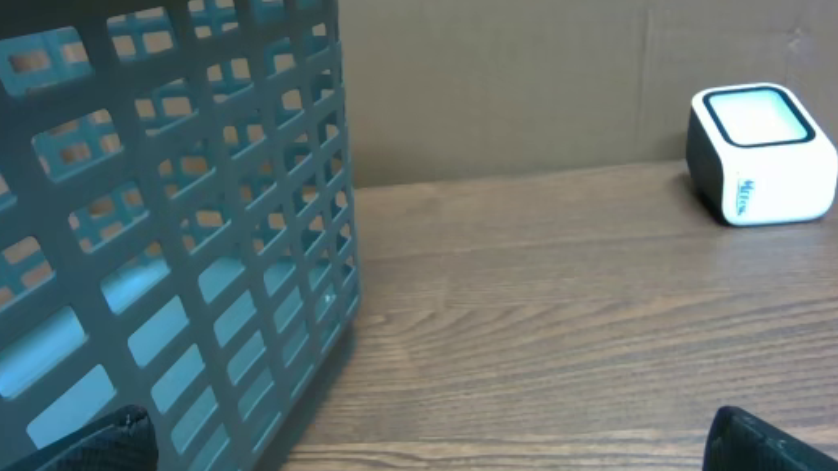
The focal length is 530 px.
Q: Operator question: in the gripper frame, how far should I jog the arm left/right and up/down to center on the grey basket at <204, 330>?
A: 8.5 cm left and 4.7 cm down.
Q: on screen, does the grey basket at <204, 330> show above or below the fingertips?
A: Above.
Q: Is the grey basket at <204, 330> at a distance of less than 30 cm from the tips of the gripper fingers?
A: Yes.
